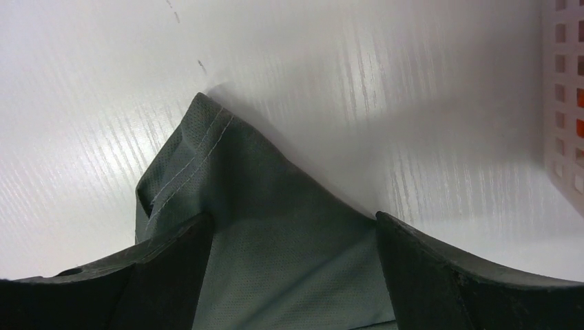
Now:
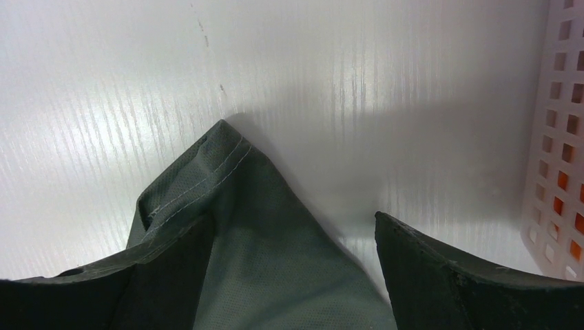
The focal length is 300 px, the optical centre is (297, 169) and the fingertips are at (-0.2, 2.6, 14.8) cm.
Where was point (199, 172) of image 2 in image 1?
[188, 153]
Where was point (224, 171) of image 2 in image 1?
[209, 145]
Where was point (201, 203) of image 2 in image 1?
[194, 185]
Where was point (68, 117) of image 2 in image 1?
[70, 134]
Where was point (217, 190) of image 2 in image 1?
[206, 167]
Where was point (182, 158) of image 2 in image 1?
[172, 140]
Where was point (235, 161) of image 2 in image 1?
[218, 132]
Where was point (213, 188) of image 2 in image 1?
[201, 165]
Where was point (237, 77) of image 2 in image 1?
[213, 48]
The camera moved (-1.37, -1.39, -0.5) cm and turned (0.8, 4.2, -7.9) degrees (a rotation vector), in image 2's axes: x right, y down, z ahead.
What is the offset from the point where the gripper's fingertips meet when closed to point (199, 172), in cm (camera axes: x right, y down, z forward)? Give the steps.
In image 1: (188, 153)
Lens distortion: small
Without the rotation = (188, 153) rotated by (-0.8, -4.2, 7.9) degrees = (166, 140)
Shift in x = 166 - 199 = -33 px
Pixels from centre = 166 - 297 = -131 px
Depth = (focal length * move right - pixels from centre * move ahead) / shift = (300 * (-1.37) - (-131) * (-0.5)) / (-33) = (-411 - 65.5) / (-33) = -476.5 / (-33) = 14.4 cm
Right of the camera = (x - centre x) * depth / focal length = (199 - 297) * 14.4 / 300 = -4.7 cm
Down from the camera = (y - centre y) * depth / focal length = (172 - 169) * 14.4 / 300 = 0.1 cm
Offset = (right, down, depth) - fingertips = (-4.7, 0.1, 14.4) - (-0.2, 2.6, 14.8) = (-4.5, -2.5, -0.4) cm
Is that point where the fingertips would close? no
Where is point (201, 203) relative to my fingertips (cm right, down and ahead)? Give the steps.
In image 1: (194, 185)
Lens distortion: small
Without the rotation = (194, 185) rotated by (-0.8, -4.2, 7.9) degrees = (167, 173)
Shift in x = 167 - 201 = -34 px
Pixels from centre = 167 - 297 = -130 px
Depth = (focal length * move right - pixels from centre * move ahead) / shift = (300 * (-1.37) - (-130) * (-0.5)) / (-34) = (-411 - 65) / (-34) = -476 / (-34) = 14.0 cm
Right of the camera = (x - centre x) * depth / focal length = (201 - 297) * 14.0 / 300 = -4.5 cm
Down from the camera = (y - centre y) * depth / focal length = (203 - 169) * 14.0 / 300 = 1.6 cm
Offset = (right, down, depth) - fingertips = (-4.5, 1.6, 14.0) - (-0.2, 2.6, 14.8) = (-4.3, -1.0, -0.8) cm
Is that point where the fingertips would close? maybe
